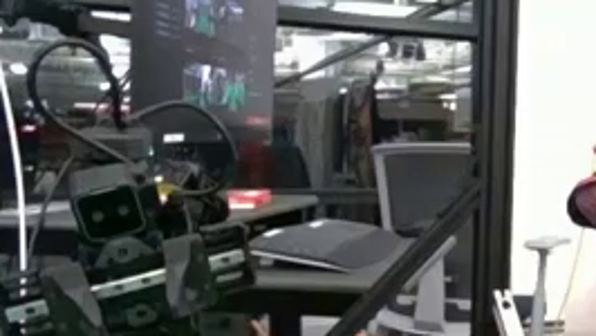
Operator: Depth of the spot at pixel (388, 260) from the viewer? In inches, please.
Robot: Somewhere near 49 inches.
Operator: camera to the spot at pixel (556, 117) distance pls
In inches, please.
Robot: 125 inches.
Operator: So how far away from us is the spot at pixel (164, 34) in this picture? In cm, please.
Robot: About 130 centimetres from the camera.
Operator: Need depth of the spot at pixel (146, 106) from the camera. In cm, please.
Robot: That's 127 centimetres.
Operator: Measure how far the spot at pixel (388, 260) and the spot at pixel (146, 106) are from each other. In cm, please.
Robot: It's about 46 centimetres.
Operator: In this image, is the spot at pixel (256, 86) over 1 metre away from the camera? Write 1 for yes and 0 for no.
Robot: 1
